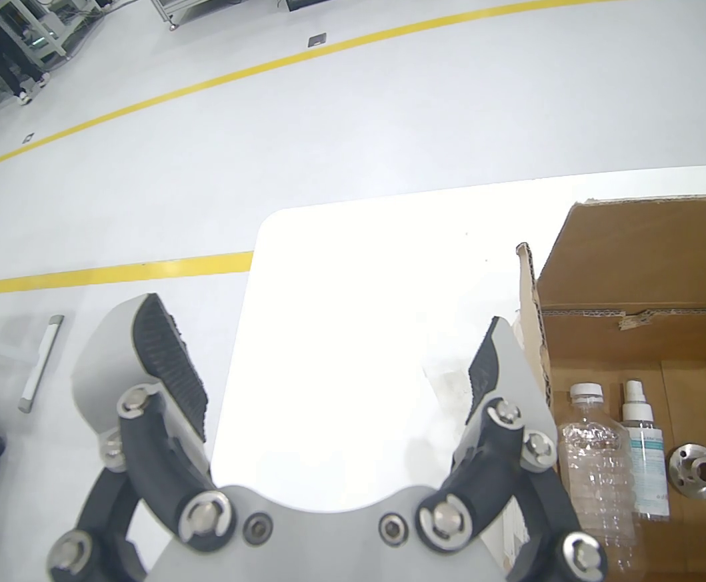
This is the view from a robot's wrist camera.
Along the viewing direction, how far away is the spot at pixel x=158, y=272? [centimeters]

144.5cm

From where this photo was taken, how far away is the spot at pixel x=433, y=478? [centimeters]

37.3cm

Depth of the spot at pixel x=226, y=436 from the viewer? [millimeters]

443mm

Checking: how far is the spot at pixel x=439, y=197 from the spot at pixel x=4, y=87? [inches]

207.7in

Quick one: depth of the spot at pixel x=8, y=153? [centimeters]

248.1cm

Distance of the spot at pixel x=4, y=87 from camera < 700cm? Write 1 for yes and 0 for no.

1

